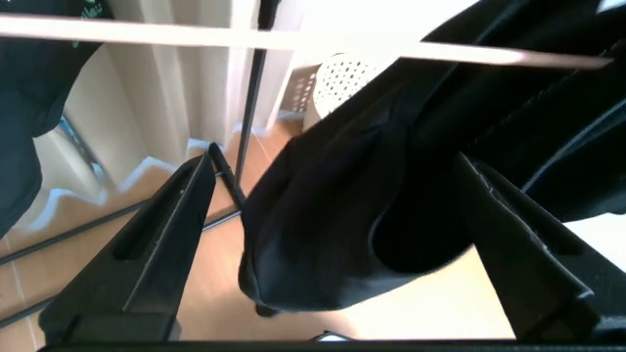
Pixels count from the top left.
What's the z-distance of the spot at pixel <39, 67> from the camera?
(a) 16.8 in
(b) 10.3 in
a

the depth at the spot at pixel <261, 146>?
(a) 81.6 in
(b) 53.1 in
b

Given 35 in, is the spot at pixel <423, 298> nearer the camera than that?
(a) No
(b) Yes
a

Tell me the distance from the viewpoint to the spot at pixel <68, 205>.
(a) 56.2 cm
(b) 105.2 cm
b

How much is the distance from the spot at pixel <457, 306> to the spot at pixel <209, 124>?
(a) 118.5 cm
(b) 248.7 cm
a

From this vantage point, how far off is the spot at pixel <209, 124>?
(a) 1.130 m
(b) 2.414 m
a

